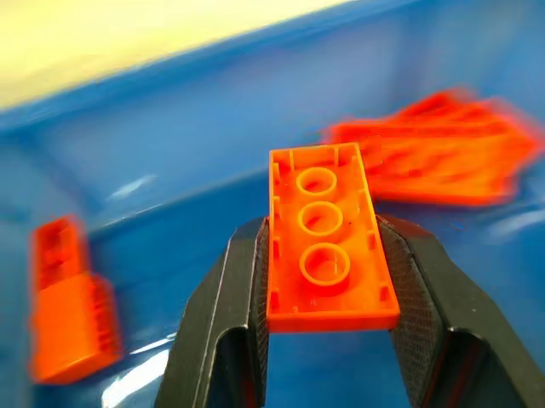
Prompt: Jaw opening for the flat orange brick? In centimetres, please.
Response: Approximately 2.8 centimeters

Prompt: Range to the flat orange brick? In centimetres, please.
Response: Approximately 8.9 centimeters

